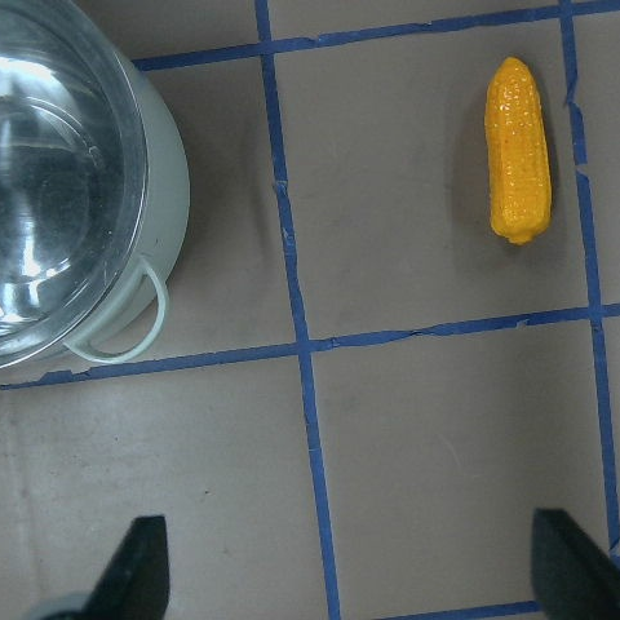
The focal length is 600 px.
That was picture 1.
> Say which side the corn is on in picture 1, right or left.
Right
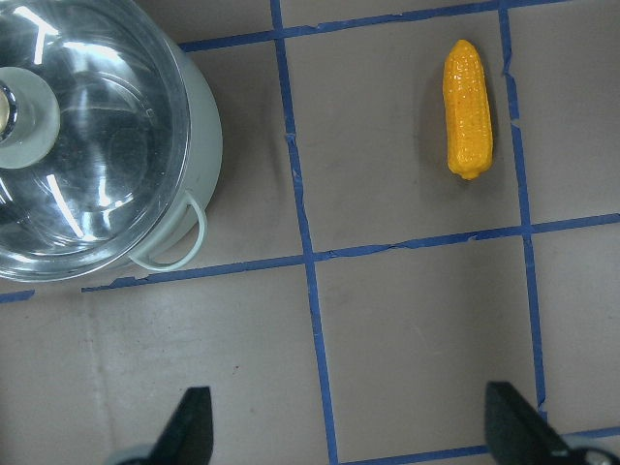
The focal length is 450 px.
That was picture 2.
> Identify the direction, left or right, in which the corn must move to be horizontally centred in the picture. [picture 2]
Left
